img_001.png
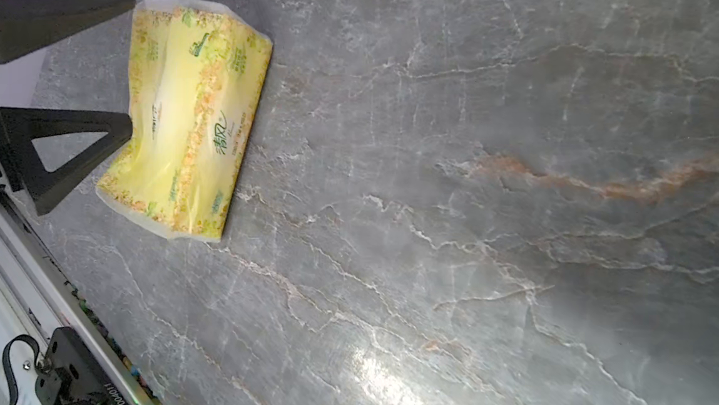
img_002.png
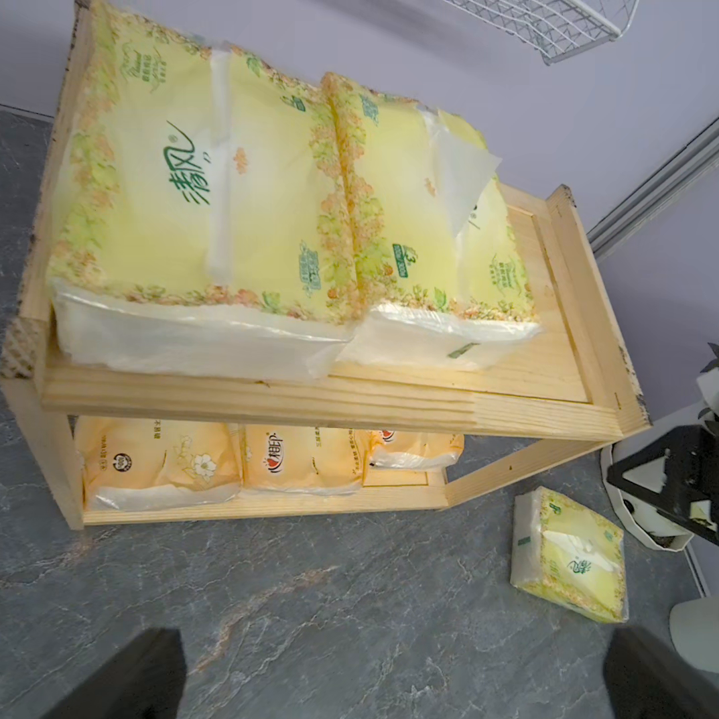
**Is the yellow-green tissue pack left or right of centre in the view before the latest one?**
left

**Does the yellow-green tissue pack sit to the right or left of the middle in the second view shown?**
right

